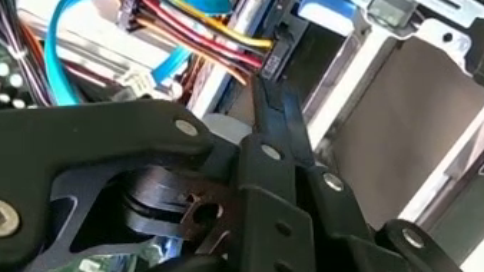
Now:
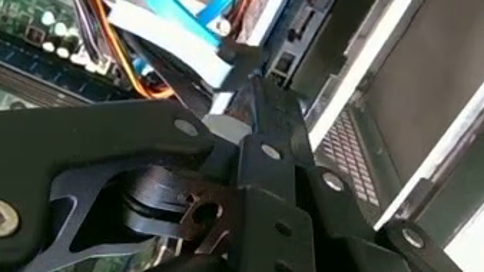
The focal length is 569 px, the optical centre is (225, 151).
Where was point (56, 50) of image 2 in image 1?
[12, 101]
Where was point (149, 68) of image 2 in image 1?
hidden
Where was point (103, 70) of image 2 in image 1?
hidden
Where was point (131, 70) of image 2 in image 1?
hidden
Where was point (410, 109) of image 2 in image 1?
[371, 171]
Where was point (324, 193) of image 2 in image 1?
on the gripper
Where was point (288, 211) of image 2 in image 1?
on the gripper
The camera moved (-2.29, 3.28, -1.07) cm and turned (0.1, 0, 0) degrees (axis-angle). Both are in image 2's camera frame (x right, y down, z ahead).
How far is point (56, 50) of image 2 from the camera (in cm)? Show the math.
Same point in image 1: (12, 101)
Lens distortion: small
Corrected for the turn = (12, 101) rotated by (-0.1, 0, 0) degrees = (12, 102)
Disparity in y = 102 - 50 = 52 px
Pixels from centre = 102 - 151 = -49 px
Depth = (focal length * move down - pixels from centre * move ahead) / disparity = (569 * 3.28 - (-49) * (-1.07)) / 52 = (1866.32 - 52.43) / 52 = 1813.89 / 52 = 34.9 cm
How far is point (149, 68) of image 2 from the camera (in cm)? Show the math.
Same point in image 1: hidden, so can't triangulate
Depth by eye ≈ 31.9 cm
